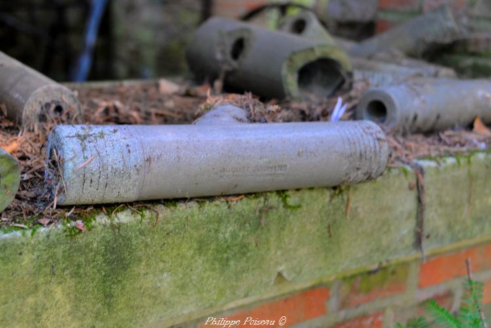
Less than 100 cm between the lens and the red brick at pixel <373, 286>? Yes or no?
No.

